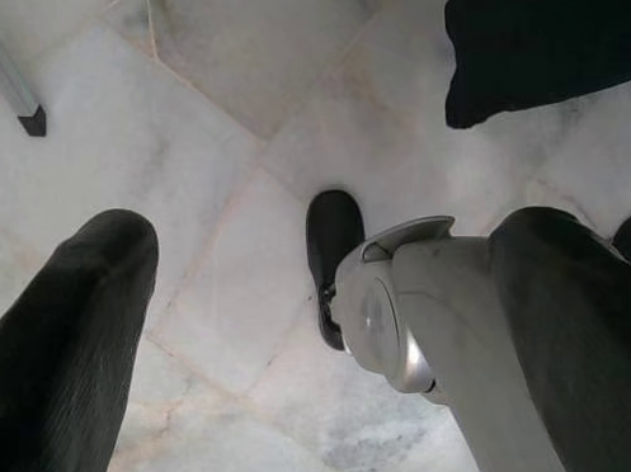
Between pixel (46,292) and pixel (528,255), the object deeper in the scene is pixel (528,255).
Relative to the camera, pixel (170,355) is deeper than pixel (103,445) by 55.1 cm.
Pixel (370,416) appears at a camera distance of 64.1 cm.
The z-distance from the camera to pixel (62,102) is 57.4 cm.
